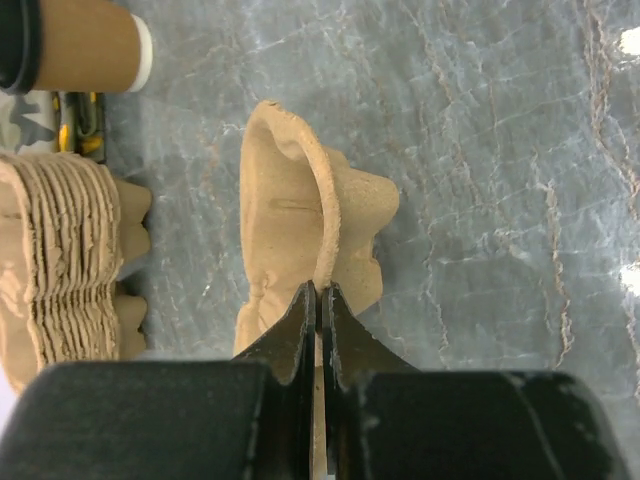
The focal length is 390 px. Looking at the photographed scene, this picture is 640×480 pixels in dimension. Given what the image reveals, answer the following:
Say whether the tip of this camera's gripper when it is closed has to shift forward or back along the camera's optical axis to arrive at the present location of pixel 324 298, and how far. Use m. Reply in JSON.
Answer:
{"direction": "back", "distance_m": 0.023}

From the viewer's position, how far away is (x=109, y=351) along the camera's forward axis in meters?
0.343

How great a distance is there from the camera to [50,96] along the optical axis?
358 millimetres

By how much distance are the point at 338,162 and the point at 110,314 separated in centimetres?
28.4

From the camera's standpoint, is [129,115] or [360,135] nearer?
[360,135]

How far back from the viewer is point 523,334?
18.5 cm

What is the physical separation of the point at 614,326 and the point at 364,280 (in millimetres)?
107

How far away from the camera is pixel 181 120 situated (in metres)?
0.309

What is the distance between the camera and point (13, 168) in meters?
0.261

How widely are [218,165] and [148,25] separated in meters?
0.138

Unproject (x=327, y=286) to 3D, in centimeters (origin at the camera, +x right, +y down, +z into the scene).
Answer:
(0.1, 1.5, 13.5)

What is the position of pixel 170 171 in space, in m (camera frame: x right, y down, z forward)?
(-0.130, -0.059, 0.327)

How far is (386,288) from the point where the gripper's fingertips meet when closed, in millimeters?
84

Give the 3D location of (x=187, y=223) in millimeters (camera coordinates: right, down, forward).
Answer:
(-115, -15, 324)

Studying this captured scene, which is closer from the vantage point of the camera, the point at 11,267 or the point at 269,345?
the point at 269,345

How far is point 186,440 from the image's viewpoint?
3.0cm

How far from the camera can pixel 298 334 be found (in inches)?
3.66

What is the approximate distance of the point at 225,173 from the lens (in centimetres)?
28.9

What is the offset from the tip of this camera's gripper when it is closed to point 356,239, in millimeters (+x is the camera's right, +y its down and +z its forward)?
(14, -19, 6)

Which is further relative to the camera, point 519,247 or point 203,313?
point 203,313

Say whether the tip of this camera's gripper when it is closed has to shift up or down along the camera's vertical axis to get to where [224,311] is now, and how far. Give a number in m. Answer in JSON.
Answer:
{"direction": "down", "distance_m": 0.038}

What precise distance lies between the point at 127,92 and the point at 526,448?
1.261 ft

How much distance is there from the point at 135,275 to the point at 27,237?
0.426 feet

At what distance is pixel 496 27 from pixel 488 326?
0.139 m

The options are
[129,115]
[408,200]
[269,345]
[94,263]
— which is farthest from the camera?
[129,115]

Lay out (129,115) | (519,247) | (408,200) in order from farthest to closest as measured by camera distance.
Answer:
1. (129,115)
2. (408,200)
3. (519,247)

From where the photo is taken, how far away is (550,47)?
162mm
